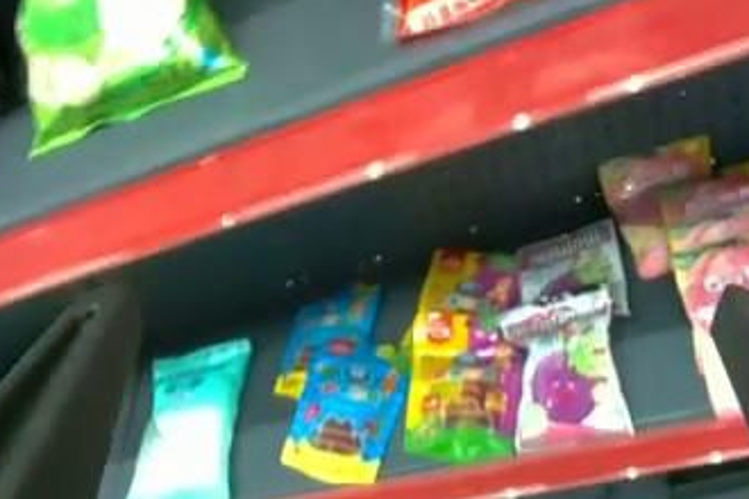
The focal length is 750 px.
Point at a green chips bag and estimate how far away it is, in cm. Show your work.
Location: (128, 48)
Endpoints: (21, 38), (212, 14)
Size in the image = sqrt((212 - 21)^2 + (38 - 14)^2) = 193 px
Real size ≈ 11.7 cm
Distance = focal length * real size / size in the image = 750 * 11.7 / 193 = 45.5 cm
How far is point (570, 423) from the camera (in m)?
0.672
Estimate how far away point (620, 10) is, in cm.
34.2
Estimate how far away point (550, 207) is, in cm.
83.0
